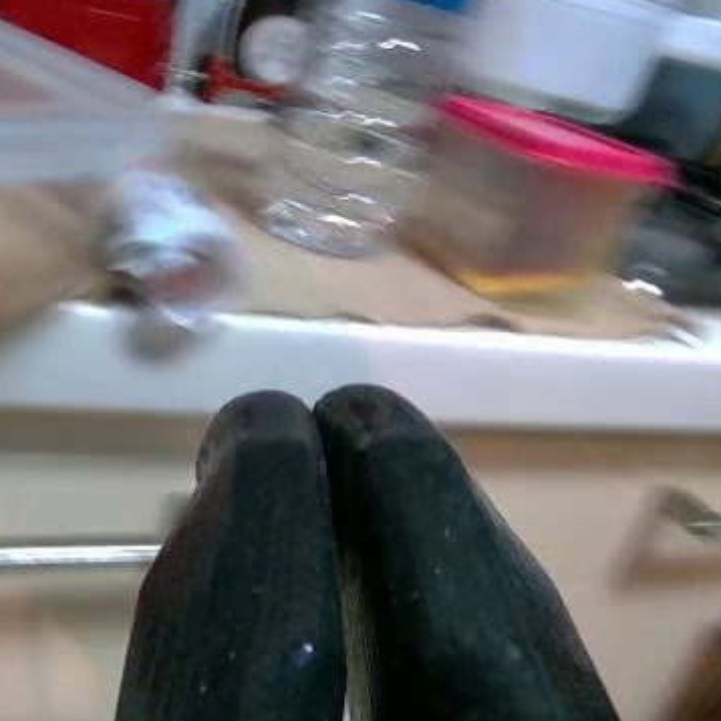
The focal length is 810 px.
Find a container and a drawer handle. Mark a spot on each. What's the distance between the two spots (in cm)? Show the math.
Container: pixel (530, 198), depth: about 30.3 cm
Drawer handle: pixel (691, 514), depth: about 38.4 cm
Gap in the image plane: about 17.2 cm
Depth gap = 38.4 - 30.3 = 8.1 cm
Total distance = sqrt(gap in the image plane^2 + depth gap^2) = sqrt(17.2^2 + 8.1^2) = 19.0 cm
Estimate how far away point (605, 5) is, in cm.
60.2
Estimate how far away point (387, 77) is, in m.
0.305
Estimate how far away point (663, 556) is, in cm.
40.9
